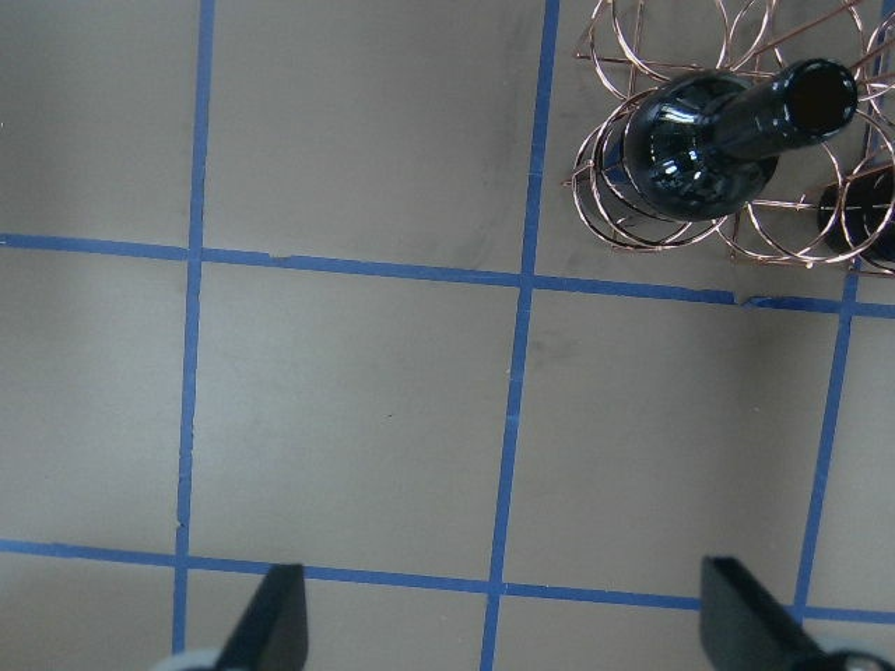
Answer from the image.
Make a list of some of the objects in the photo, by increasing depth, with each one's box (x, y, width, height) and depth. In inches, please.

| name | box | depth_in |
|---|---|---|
| dark glass bottle | [611, 59, 246, 162] | 11.3 |
| dark glass bottle | [818, 165, 77, 96] | 15.8 |

